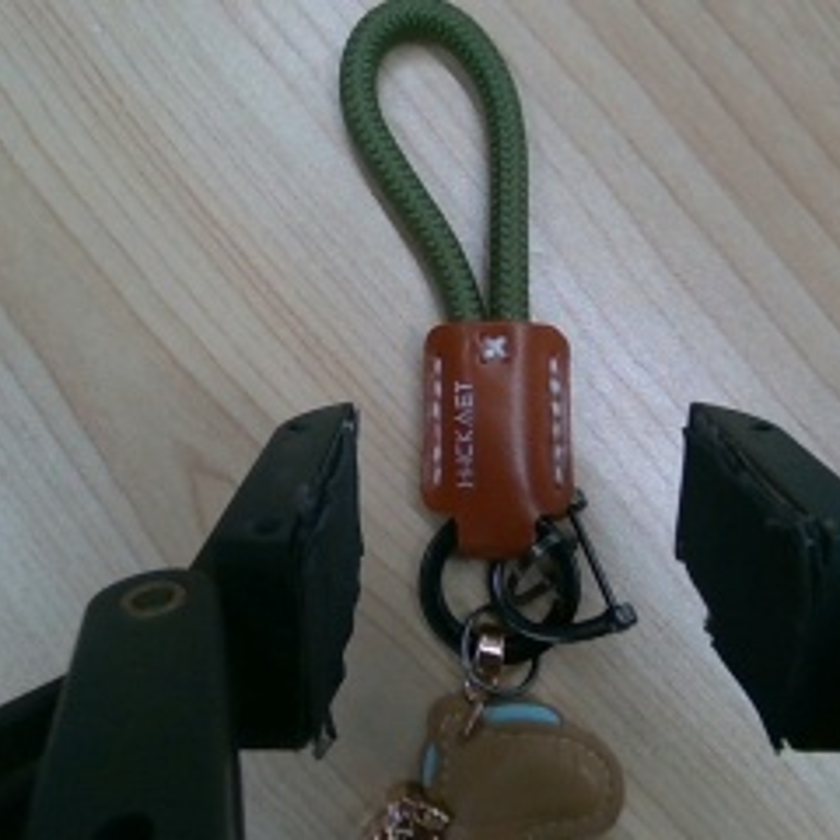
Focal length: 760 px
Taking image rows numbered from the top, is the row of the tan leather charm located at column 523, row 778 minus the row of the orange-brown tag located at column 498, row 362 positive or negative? positive
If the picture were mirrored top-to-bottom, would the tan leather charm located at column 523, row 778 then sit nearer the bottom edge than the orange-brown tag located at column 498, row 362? no
